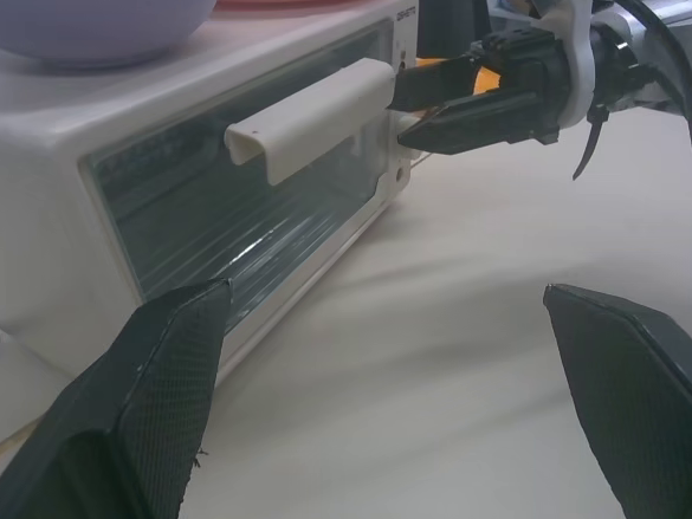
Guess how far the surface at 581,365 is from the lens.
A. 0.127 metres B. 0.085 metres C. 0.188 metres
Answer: B
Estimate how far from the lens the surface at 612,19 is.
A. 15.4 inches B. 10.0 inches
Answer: B
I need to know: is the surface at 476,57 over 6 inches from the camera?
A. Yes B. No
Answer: A
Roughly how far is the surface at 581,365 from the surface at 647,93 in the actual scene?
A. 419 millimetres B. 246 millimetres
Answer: B
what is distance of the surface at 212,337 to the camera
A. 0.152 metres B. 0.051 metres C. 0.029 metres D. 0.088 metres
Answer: D
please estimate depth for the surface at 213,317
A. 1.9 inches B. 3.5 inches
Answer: B
